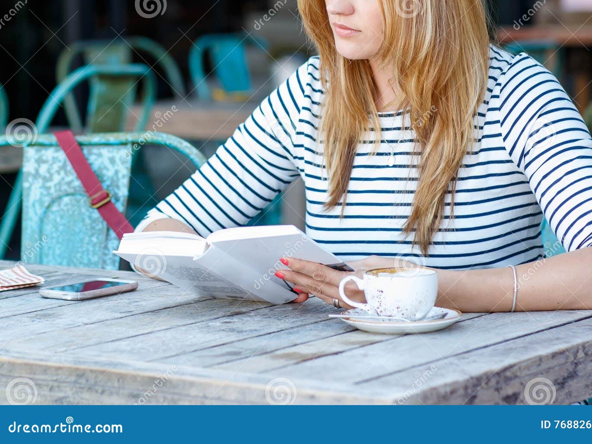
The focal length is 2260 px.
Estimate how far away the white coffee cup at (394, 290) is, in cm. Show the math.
Edges: (338, 291), (437, 291)
Actual size parallel to the image plane: about 13.1 cm
Apparent size = 437 - 338 = 99 px
Distance from the camera = focal length * actual size / apparent size = 2260 * 13.1 / 99 = 299.1 cm
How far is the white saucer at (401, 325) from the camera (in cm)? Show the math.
Edges: (330, 317), (461, 313)
Actual size parallel to the image plane: about 17.1 cm
Apparent size = sqrt((461 - 330)^2 + (317 - 313)^2) = 131 px
Distance from the camera = focal length * actual size / apparent size = 2260 * 17.1 / 131 = 295.0 cm
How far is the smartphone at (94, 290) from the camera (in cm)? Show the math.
Edges: (43, 297), (137, 282)
Actual size parallel to the image plane: about 13.7 cm
Apparent size = sqrt((137 - 43)^2 + (297 - 282)^2) = 95 px
Distance from the camera = focal length * actual size / apparent size = 2260 * 13.7 / 95 = 325.9 cm
